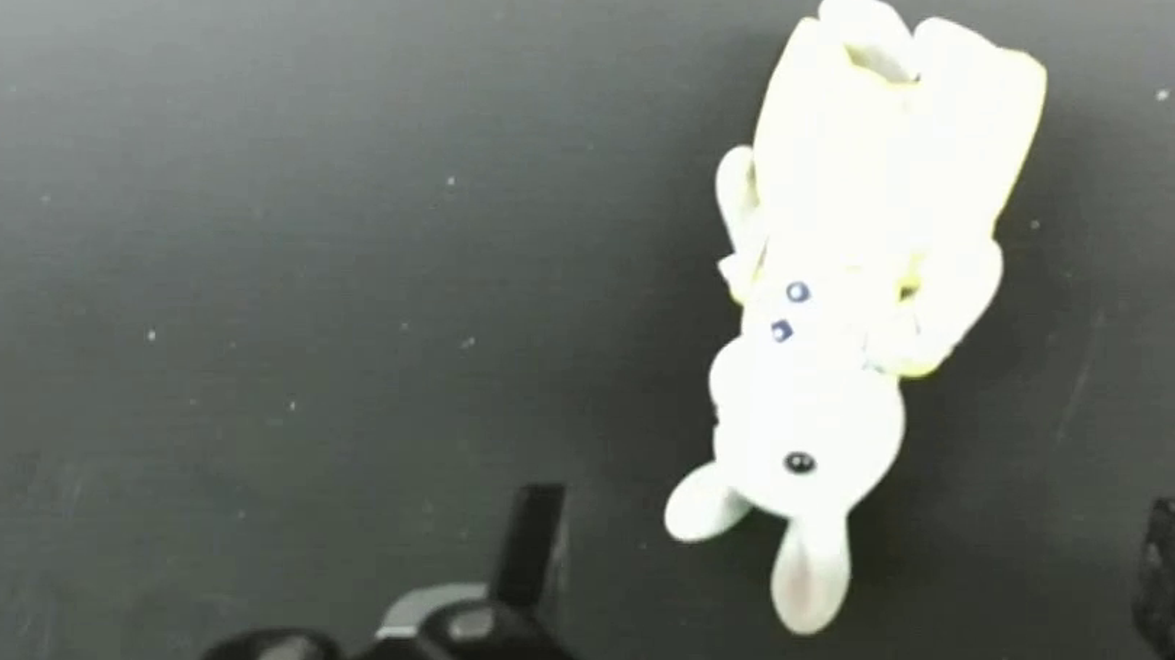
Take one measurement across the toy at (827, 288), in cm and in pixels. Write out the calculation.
Actual span ≈ 9.7 cm
Edges: (703, 540), (958, 25)
Span in pixels = sqrt((958 - 703)^2 + (540 - 25)^2) = 575 px
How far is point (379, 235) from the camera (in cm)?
19.1
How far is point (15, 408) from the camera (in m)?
0.21
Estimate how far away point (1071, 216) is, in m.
0.18
